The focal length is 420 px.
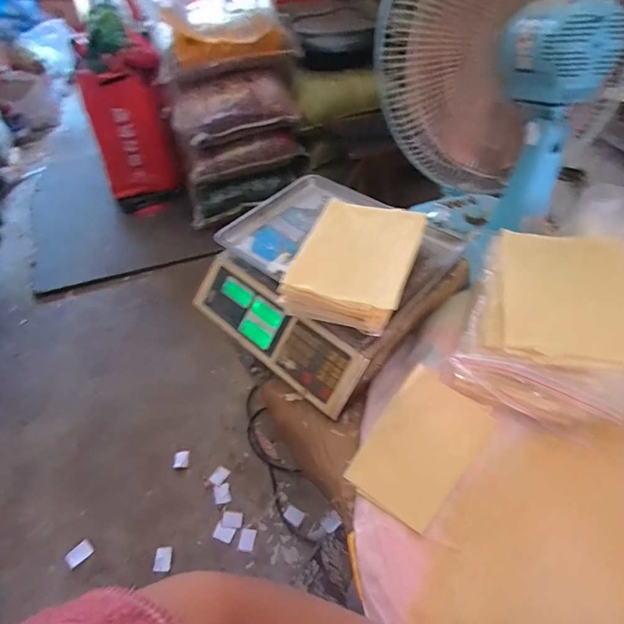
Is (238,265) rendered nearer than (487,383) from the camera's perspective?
No

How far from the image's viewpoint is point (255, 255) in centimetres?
69.2

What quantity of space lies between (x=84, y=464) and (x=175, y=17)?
4.252 ft

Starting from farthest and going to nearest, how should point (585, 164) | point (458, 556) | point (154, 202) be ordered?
point (154, 202), point (585, 164), point (458, 556)

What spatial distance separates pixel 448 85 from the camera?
638 mm

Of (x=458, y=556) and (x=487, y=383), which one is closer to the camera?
(x=458, y=556)

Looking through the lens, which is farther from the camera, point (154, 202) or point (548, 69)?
point (154, 202)

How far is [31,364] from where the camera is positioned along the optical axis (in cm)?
127.1

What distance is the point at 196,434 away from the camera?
1.098 metres

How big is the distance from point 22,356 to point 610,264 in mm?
1464

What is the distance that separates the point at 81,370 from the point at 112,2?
3.830 ft

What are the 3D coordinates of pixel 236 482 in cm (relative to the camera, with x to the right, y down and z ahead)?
(-17.8, 40.8, 99.1)

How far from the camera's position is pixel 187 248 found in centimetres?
187.4

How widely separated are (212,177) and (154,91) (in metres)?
0.342

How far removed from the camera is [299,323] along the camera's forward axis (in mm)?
623

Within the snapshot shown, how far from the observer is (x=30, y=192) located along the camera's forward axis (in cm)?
184.7

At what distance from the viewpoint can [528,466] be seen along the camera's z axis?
17.70 inches

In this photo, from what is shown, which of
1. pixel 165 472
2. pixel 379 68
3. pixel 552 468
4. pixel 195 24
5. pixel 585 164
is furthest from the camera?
pixel 195 24

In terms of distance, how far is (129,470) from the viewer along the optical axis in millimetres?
1019

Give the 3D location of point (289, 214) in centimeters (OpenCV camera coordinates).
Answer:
(-3.9, -17.2, 76.4)

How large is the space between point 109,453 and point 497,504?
0.946m

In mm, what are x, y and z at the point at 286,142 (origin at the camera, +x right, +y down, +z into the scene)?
(-92, -627, 1616)

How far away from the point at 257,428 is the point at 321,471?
58.3cm
